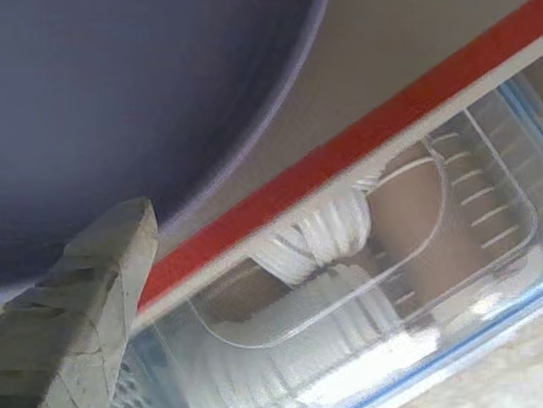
How far into the scene is the dish @ <18, 86>, counting from the camera?
1: 0.116 metres 2: 0.198 metres
2

Please tell me the depth of the spot at pixel <183, 86> as seen from the camera.
1: 0.104 metres 2: 0.178 metres
2

Which would the camera see as farther away: the spot at pixel <538, 193> or the spot at pixel <125, 31>?
1: the spot at pixel <125, 31> 2: the spot at pixel <538, 193>
2

Between the dish @ <18, 86> and the spot at pixel <413, 314>, what's the distance?
1: 0.505 metres 2: 0.247 metres
2

How far would I have to move to get from the spot at pixel <538, 193> to the spot at pixel <361, 361> in a straight line?
1: 0.615 metres 2: 0.300 metres 3: 0.071 metres 4: 0.146 metres
4

Is the spot at pixel <240, 177> in excess of 0.4 metres from the lens?
1: Yes 2: No
2

